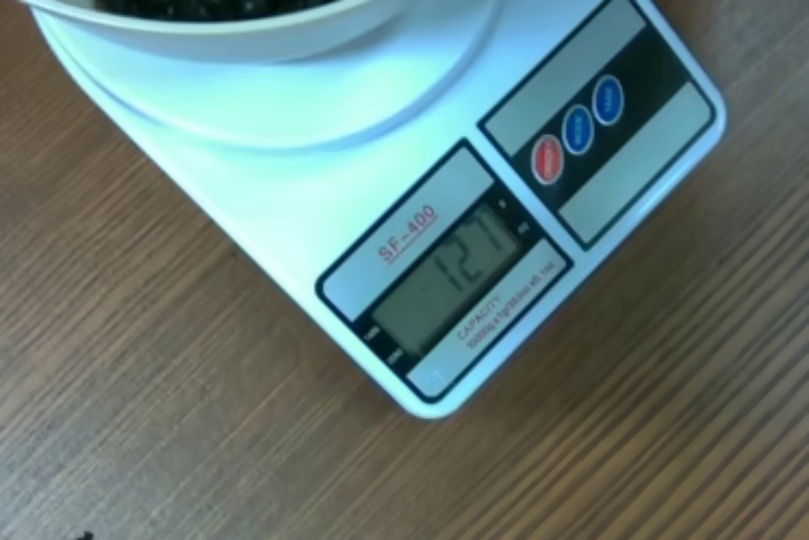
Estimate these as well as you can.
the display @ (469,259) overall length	5.0 centimeters
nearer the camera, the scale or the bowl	The bowl
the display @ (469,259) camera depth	22.7 centimeters
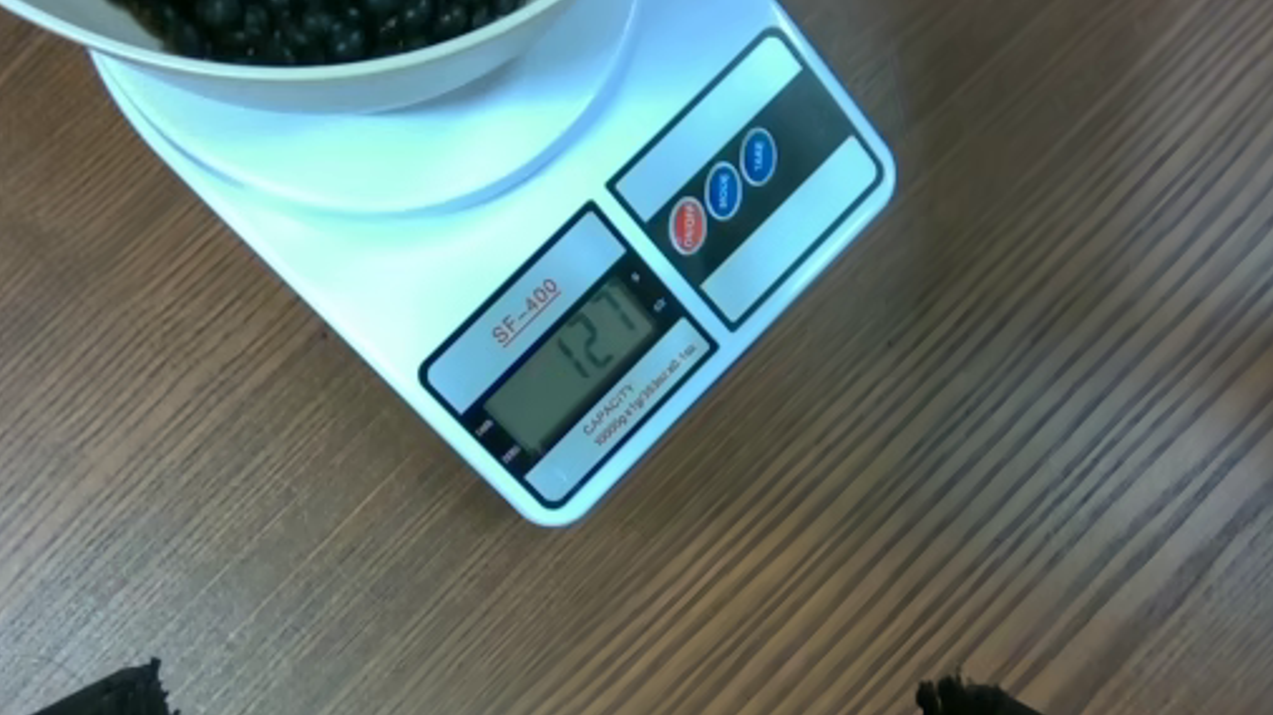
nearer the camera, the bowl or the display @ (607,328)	The bowl
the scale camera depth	22.1 centimeters
